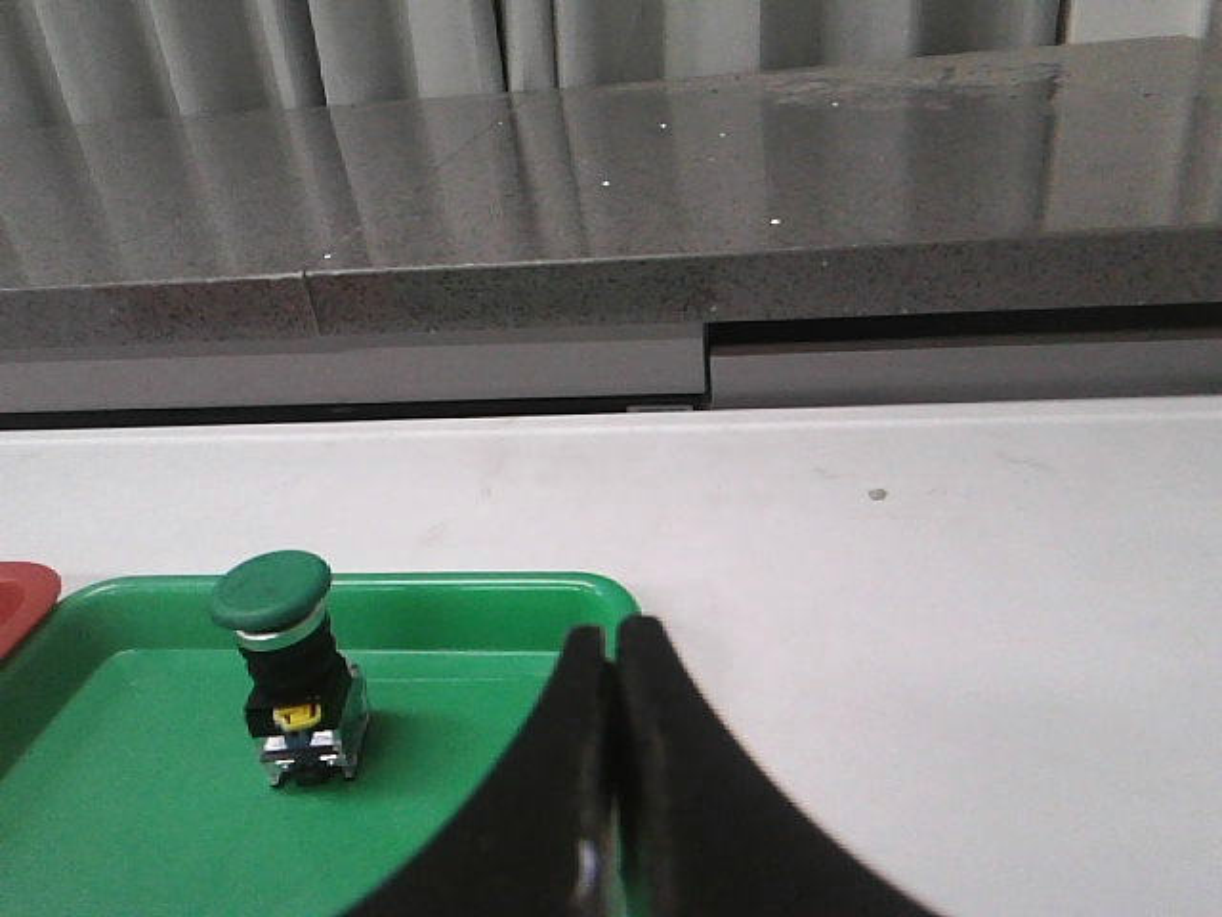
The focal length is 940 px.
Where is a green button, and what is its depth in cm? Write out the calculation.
Location: (277, 587)
Opposite edges: (214, 591), (327, 591)
Size in the image = 327 - 214 = 113 px
Actual size ≈ 3.6 cm
Distance from the camera = focal length × actual size / size in the image = 940 × 3.6 / 113 = 29.9 cm
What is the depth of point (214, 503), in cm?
51.6
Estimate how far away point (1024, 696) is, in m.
0.338
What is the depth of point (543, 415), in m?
0.576
